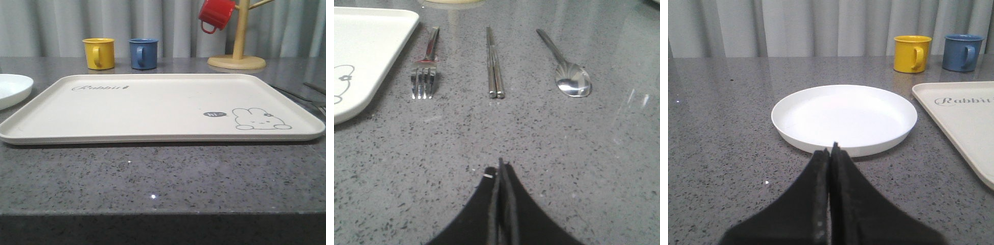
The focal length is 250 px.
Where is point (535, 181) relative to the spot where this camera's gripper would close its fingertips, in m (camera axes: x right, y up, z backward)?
(0.023, -0.010, -0.045)

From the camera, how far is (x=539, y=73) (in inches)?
10.90

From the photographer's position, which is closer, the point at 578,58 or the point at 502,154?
the point at 502,154

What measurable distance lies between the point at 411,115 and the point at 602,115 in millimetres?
164

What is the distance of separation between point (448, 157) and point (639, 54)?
0.962 feet

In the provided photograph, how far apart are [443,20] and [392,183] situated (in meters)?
0.309

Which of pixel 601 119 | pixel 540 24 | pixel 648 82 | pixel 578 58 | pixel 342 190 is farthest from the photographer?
pixel 540 24

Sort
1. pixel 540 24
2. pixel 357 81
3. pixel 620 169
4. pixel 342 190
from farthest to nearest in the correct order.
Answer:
1. pixel 540 24
2. pixel 357 81
3. pixel 620 169
4. pixel 342 190

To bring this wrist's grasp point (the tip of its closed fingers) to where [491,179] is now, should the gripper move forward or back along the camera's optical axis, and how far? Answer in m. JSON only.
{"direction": "back", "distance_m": 0.018}

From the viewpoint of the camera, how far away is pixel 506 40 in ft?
1.144

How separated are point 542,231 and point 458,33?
0.336 m

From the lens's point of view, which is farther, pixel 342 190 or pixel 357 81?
pixel 357 81

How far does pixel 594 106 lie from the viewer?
0.762 ft

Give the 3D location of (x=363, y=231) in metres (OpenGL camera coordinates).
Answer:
(-0.068, -0.059, -0.131)

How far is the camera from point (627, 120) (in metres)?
0.218

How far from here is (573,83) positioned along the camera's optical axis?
0.261 metres

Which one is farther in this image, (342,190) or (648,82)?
(648,82)

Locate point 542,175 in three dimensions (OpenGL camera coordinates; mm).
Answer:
(31, -39, -166)

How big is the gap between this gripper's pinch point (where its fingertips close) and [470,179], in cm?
4.8

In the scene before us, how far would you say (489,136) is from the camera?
193 millimetres

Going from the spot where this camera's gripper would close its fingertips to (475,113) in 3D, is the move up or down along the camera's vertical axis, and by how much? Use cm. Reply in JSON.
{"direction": "up", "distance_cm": 3.5}

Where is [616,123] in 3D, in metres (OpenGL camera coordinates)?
(0.102, -0.006, -0.214)

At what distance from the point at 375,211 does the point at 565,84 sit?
0.664 ft

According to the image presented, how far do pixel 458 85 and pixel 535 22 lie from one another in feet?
0.764

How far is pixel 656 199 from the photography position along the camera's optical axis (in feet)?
0.511

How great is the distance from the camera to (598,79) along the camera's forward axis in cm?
27.2

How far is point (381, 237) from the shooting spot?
13.0 centimetres
